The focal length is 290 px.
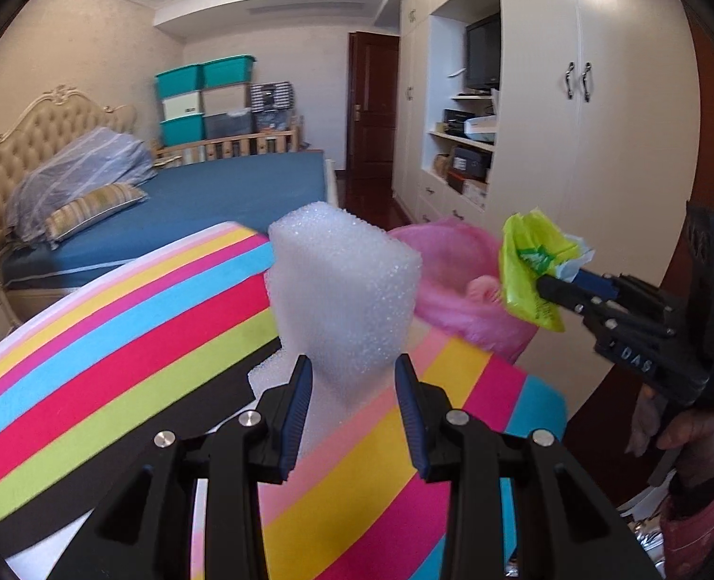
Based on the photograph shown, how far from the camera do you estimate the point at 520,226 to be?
0.175 metres

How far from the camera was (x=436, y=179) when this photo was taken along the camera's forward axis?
1752 mm

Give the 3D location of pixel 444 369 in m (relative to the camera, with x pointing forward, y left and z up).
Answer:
(0.244, -0.078, -0.070)

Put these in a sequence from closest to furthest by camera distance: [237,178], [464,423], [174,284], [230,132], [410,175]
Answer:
[464,423] → [174,284] → [237,178] → [410,175] → [230,132]

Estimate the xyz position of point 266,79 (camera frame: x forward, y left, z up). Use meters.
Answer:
(3.042, 1.209, 2.842)

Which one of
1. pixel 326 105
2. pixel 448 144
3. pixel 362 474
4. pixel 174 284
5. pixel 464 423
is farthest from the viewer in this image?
pixel 326 105

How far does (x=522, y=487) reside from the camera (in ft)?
0.178

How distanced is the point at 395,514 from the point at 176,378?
0.680 feet

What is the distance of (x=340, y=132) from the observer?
363.9 centimetres

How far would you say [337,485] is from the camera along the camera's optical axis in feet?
0.513

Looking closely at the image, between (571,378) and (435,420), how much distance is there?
2.918 feet

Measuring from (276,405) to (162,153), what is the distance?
3822mm

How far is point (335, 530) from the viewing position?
13.1 cm

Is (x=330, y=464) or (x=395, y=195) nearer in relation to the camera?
(x=330, y=464)

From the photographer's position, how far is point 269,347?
25.6 cm

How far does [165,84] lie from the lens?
7.182 feet

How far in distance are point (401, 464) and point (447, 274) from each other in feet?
1.226

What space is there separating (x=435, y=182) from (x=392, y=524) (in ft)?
6.252

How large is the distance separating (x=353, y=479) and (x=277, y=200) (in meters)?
1.017

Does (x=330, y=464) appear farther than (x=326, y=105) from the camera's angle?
No

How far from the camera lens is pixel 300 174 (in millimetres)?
1412

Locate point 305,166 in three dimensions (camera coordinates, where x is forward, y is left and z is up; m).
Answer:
(1.615, 0.309, 0.741)

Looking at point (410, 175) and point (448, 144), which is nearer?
point (448, 144)
